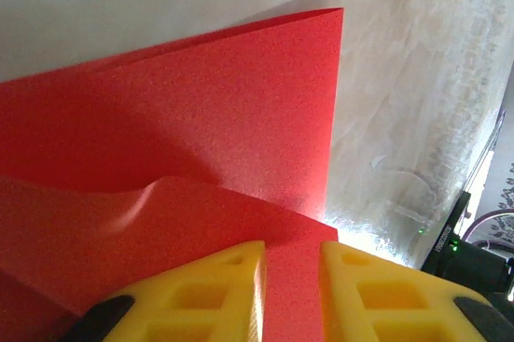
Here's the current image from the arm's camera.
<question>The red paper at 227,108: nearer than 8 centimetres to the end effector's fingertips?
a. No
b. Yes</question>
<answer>b</answer>
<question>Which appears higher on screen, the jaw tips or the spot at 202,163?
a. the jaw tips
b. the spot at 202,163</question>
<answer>b</answer>
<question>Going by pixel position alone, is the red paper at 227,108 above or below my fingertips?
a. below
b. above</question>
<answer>b</answer>
